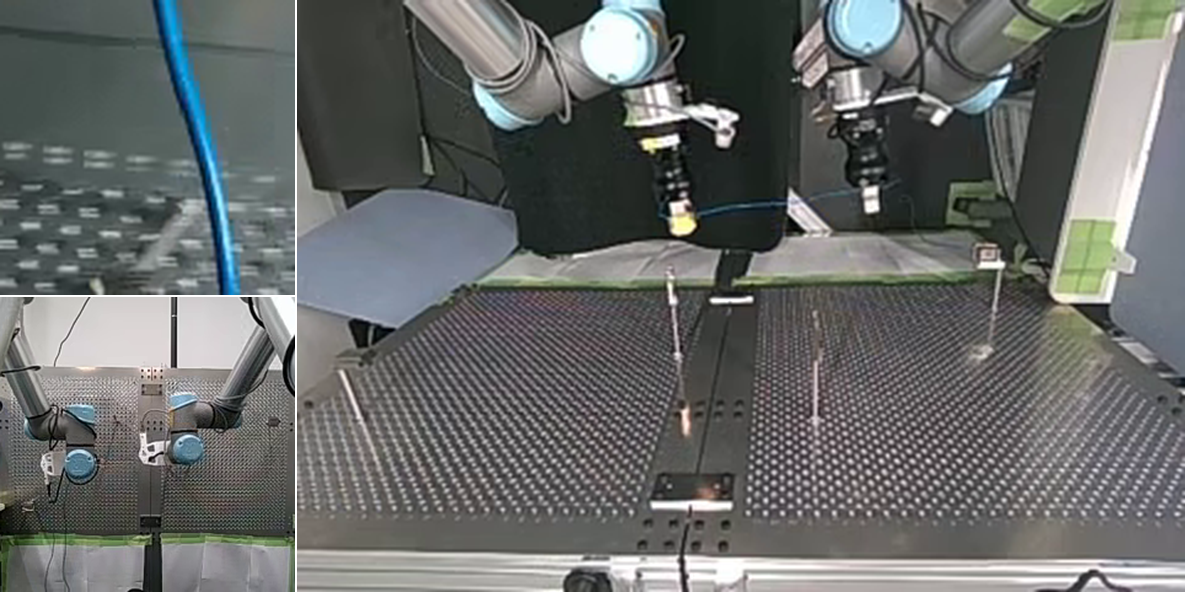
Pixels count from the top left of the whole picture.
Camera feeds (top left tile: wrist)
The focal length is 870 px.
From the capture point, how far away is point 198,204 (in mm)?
410

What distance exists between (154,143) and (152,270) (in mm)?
61

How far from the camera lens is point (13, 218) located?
1.413 ft

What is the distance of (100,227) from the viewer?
42.2 cm

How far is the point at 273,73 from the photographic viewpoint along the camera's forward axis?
39.2 cm

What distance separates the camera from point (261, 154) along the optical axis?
39.9 centimetres

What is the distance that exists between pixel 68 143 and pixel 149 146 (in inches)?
1.53

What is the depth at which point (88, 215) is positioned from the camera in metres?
0.423

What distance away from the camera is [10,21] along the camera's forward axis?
0.413 meters

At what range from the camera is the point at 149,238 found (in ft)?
1.370

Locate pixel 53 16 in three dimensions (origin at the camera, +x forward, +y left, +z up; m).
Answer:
(0.408, 0.042, 0.059)

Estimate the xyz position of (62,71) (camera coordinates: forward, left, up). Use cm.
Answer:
(41.2, 3.9, 3.5)

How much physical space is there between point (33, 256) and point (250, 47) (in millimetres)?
147

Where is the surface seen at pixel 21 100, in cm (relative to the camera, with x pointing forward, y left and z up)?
(41.9, 5.8, 2.2)

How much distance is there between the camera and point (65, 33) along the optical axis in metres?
0.410
